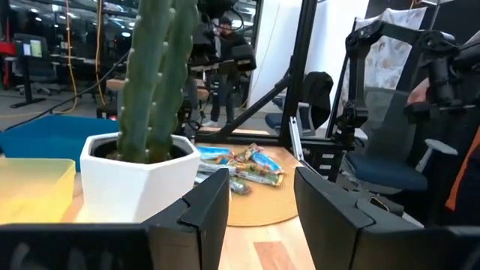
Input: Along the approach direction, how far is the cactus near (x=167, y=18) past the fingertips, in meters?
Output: 0.178 m
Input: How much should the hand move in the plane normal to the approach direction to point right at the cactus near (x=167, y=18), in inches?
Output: left by 3.4 in, up by 3.4 in
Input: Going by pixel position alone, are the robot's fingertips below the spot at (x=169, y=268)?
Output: no
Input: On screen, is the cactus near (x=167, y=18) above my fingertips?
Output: yes
